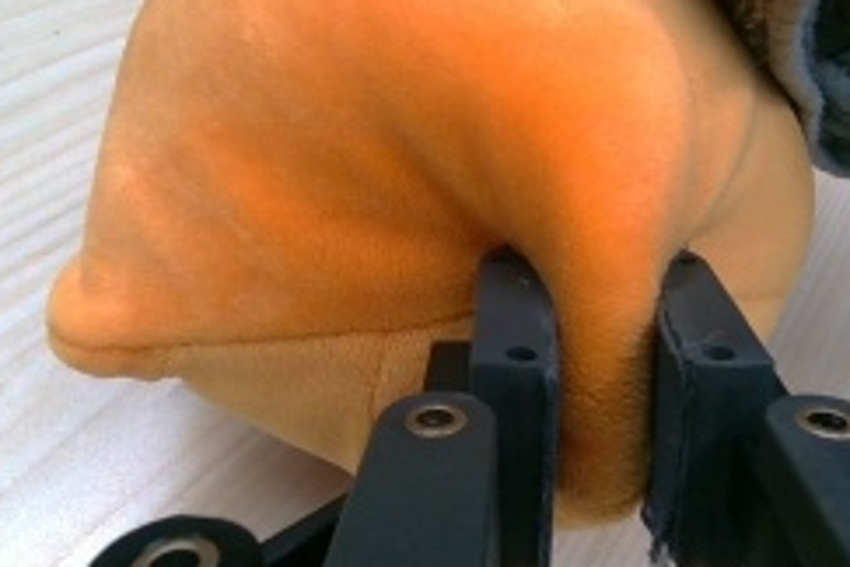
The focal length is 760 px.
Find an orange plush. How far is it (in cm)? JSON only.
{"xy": [442, 78], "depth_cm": 8.3}
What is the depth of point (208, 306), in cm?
10.2
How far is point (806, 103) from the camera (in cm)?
13.0
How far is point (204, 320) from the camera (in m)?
0.104
